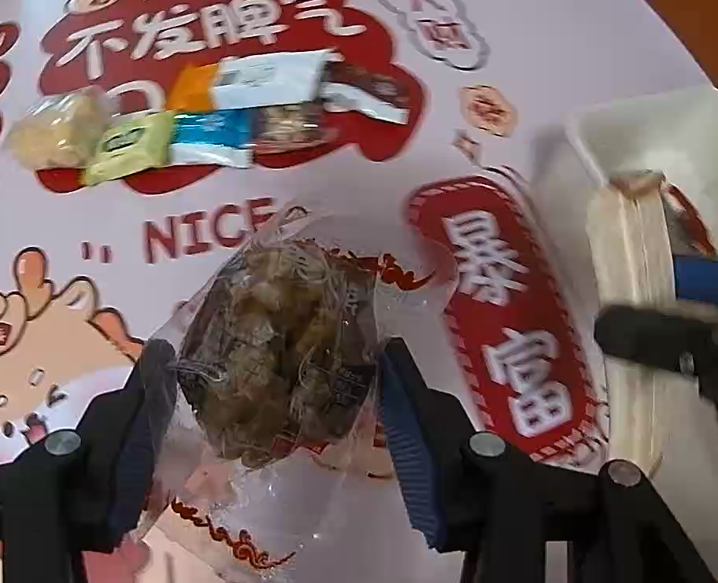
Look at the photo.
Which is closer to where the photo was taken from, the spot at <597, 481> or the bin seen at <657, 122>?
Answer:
the spot at <597, 481>
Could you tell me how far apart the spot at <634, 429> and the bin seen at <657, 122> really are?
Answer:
about 31.7 centimeters
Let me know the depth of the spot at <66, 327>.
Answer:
about 26.5 centimeters
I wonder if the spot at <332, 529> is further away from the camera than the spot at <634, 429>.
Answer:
yes
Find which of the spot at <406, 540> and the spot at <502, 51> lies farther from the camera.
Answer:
the spot at <502, 51>
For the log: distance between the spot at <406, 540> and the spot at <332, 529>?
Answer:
about 4.4 centimeters
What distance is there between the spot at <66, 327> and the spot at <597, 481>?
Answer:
about 29.5 centimeters
